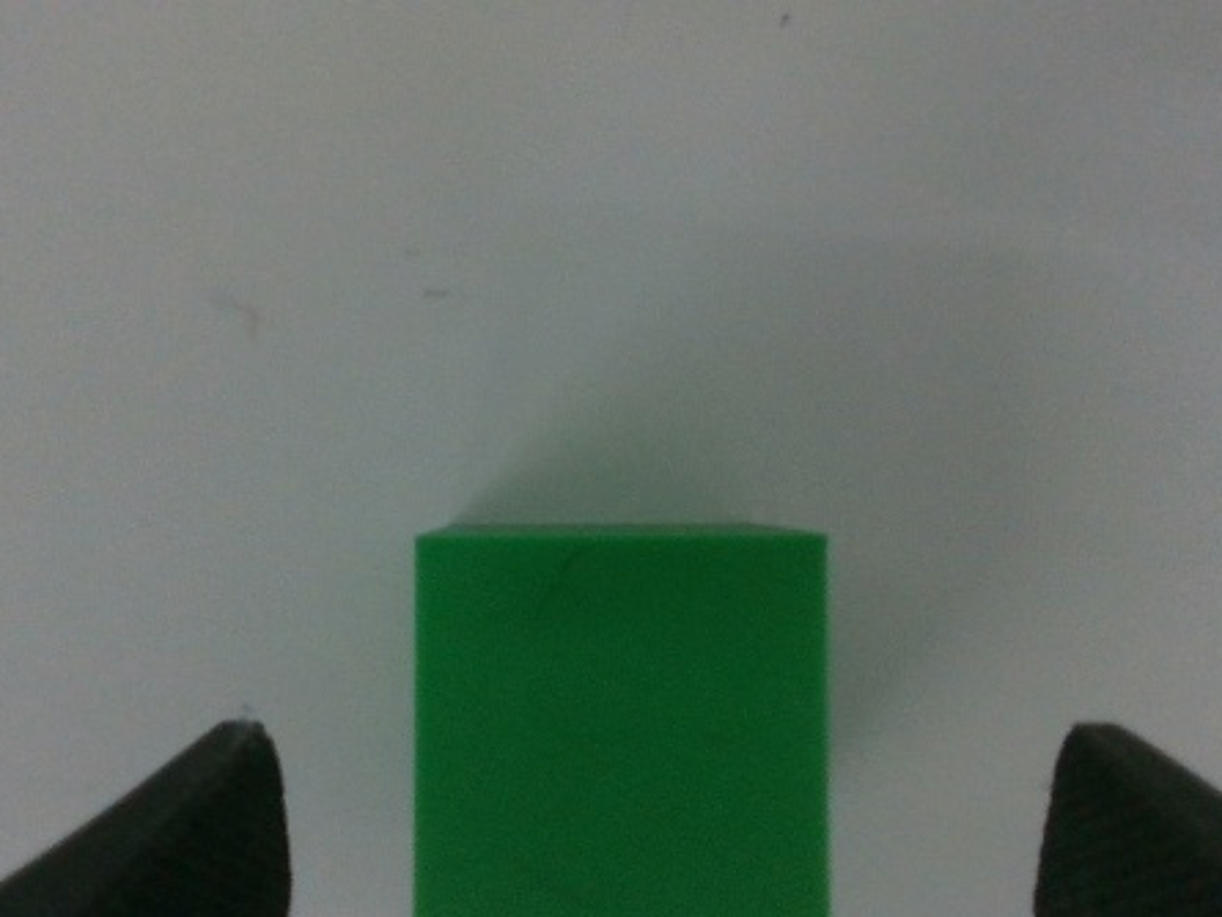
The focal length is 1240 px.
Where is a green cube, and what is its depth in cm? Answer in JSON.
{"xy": [624, 739], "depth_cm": 14.5}
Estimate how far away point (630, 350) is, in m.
0.194
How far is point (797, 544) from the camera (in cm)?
14.9
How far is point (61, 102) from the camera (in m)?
0.185
